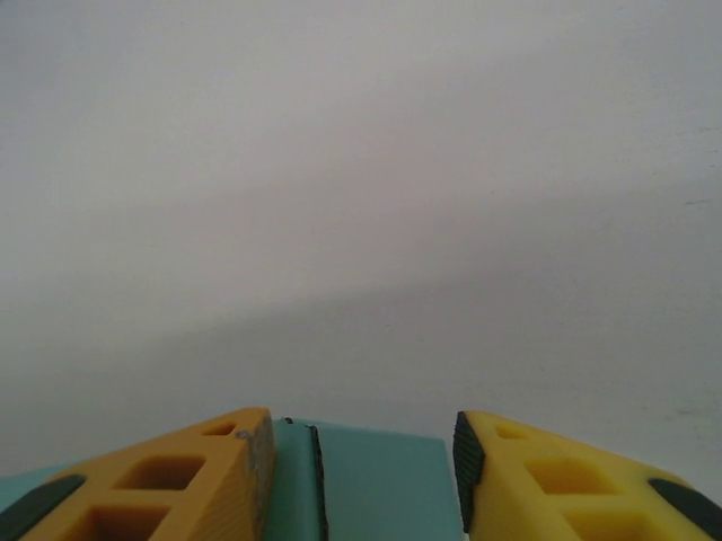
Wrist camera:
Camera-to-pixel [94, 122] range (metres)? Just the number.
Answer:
0.390
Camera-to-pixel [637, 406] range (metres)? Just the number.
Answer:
0.158
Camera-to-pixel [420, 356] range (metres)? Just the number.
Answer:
0.198
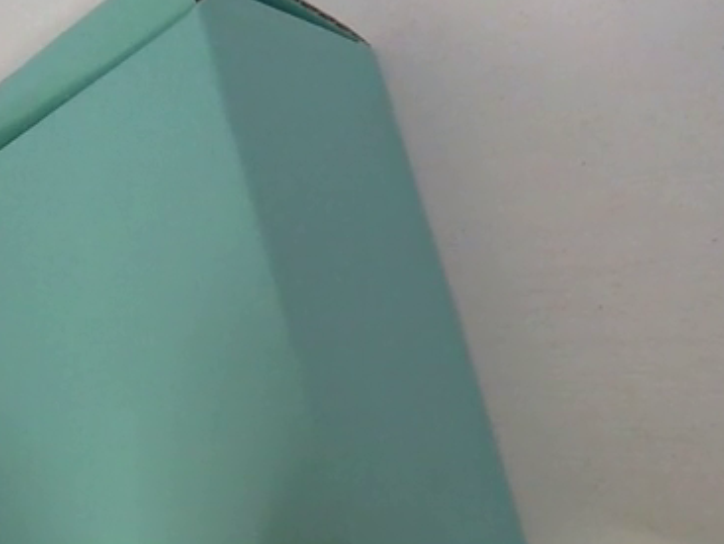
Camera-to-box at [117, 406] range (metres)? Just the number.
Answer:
0.099
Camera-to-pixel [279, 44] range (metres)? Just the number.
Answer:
0.103
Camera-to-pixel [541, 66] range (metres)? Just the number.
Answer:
0.113
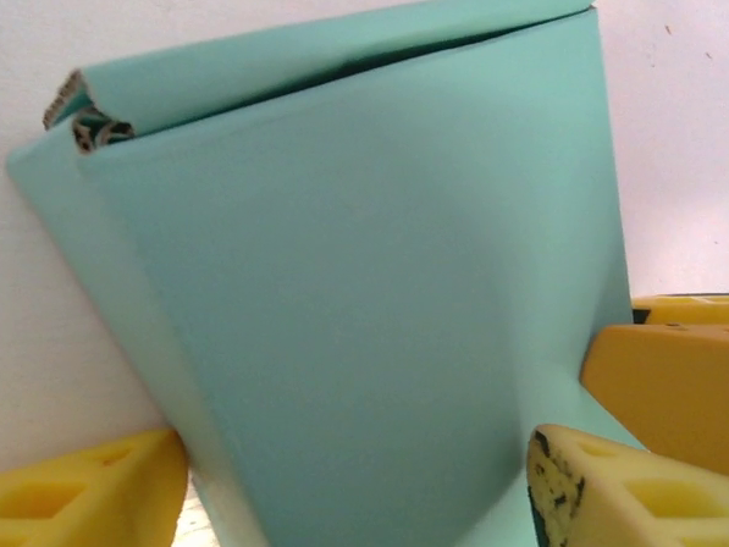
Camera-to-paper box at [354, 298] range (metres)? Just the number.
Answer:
0.076
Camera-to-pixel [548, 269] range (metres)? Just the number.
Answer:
0.111
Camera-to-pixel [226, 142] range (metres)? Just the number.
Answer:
0.061
